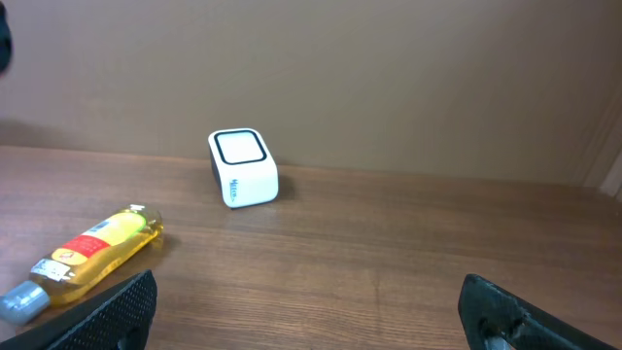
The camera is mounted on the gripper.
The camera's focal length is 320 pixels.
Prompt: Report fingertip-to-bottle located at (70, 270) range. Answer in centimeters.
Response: 31.2 centimeters

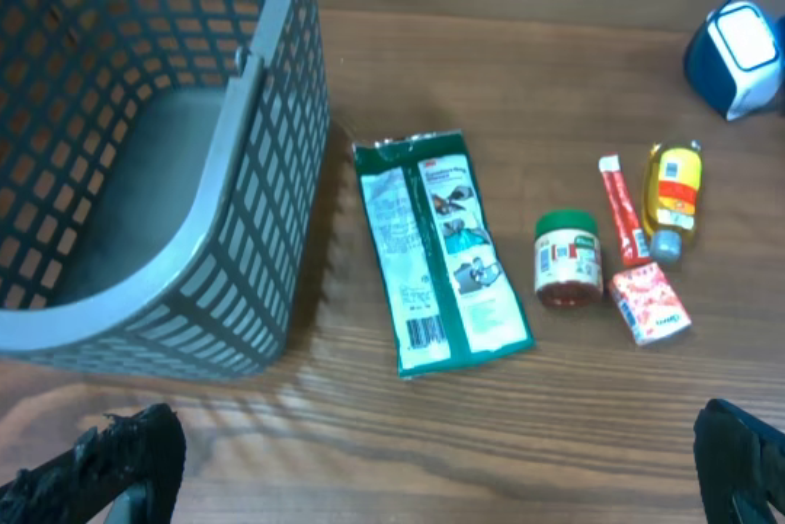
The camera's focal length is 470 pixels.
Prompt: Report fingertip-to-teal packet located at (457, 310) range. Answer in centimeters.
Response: 38.9 centimeters

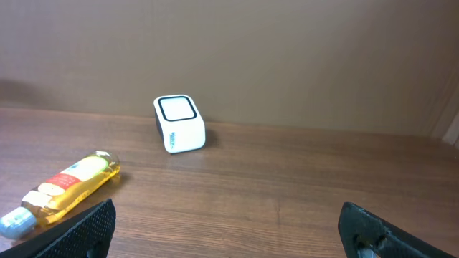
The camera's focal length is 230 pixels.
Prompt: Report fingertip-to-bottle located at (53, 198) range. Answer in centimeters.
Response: 31.1 centimeters

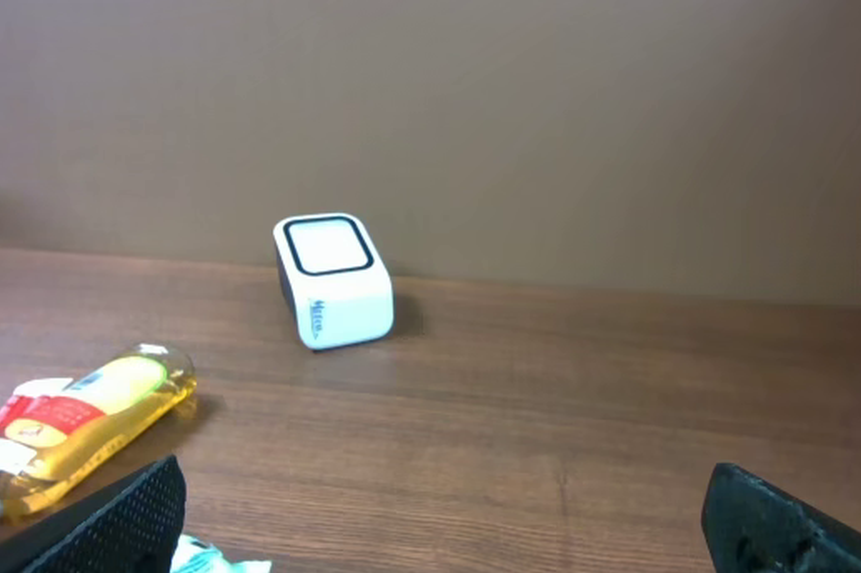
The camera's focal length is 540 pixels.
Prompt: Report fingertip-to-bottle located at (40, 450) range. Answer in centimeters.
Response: 31.2 centimeters

